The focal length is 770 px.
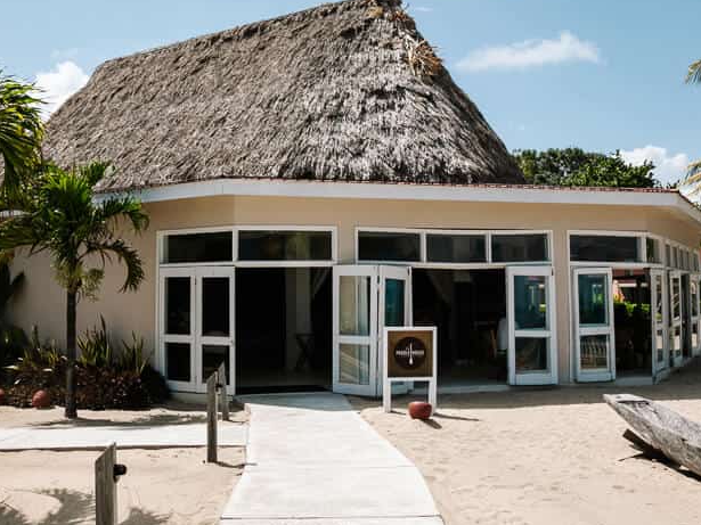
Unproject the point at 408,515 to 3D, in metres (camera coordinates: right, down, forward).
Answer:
(0.43, 1.84, 5.64)

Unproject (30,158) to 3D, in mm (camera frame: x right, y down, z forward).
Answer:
(-2951, -960, 7086)

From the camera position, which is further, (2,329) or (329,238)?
(2,329)

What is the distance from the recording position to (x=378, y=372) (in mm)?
11346

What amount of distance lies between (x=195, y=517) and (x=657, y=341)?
9987 millimetres

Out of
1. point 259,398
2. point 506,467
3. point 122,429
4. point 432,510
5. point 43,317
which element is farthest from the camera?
point 43,317

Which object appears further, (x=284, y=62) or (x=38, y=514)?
(x=284, y=62)

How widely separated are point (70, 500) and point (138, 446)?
5.91 ft

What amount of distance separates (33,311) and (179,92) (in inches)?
200

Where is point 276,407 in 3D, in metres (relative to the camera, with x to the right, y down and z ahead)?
(-1.00, 1.96, 10.51)

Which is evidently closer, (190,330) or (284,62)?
(190,330)

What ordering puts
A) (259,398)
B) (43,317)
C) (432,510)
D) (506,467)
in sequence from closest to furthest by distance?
1. (432,510)
2. (506,467)
3. (259,398)
4. (43,317)

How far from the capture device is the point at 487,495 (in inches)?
249

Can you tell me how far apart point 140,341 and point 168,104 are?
5.40m

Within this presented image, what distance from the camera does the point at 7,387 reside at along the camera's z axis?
12.2 meters

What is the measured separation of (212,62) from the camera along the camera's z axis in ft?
51.9

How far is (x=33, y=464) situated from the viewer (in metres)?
7.63

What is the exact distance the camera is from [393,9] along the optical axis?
15156mm

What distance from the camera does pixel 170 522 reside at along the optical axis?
5693 millimetres

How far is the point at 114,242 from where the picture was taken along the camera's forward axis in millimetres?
11628

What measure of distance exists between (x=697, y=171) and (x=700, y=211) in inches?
731

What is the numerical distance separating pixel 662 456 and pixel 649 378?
587 cm

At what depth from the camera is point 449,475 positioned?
6.96m
